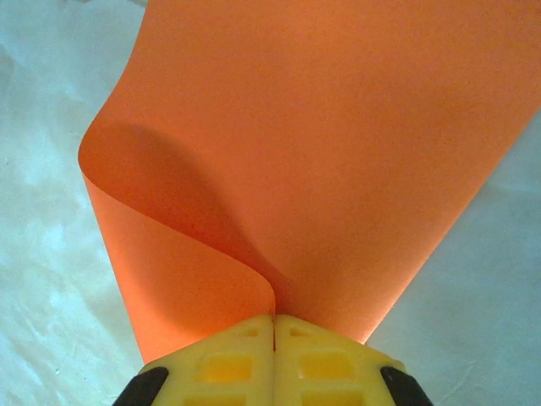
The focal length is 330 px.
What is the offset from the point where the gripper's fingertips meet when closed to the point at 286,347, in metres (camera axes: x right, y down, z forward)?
(0.003, -0.005, -0.022)

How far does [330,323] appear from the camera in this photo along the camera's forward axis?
0.086 meters

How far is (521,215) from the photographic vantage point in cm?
6.8

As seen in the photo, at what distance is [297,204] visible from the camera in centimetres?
8.5

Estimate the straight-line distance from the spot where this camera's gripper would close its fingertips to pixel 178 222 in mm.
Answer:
42

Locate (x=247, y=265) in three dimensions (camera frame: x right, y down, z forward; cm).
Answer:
(-0.6, 1.6, 9.2)

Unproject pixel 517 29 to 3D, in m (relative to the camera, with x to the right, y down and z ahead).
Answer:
(0.047, -0.034, 0.063)

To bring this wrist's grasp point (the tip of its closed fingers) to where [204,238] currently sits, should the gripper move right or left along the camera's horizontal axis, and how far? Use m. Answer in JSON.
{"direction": "left", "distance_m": 0.020}

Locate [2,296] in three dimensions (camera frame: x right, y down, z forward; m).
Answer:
(-0.119, 0.040, 0.146)

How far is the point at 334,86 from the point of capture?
7.7 centimetres

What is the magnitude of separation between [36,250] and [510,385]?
160 mm

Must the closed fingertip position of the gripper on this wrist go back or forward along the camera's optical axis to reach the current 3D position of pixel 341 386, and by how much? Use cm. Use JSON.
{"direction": "back", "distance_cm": 3.5}

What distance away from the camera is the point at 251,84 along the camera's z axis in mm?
84

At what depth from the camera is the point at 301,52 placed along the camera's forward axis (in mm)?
78

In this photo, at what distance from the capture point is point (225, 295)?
0.095m

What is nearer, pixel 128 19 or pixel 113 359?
pixel 128 19

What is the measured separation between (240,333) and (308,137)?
50 mm

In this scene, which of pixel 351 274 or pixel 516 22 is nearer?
pixel 516 22

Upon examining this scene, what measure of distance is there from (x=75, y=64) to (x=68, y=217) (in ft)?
0.174

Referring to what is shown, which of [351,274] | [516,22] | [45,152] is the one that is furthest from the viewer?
[45,152]

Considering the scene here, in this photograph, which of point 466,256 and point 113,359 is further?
point 113,359

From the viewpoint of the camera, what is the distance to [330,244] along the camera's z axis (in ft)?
0.274

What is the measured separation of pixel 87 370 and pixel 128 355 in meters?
0.026

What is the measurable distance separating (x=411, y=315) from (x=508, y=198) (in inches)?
1.33

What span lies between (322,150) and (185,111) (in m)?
0.040

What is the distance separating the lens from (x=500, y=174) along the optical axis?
68mm

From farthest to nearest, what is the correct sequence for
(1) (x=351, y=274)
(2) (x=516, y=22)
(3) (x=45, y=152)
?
(3) (x=45, y=152) → (1) (x=351, y=274) → (2) (x=516, y=22)
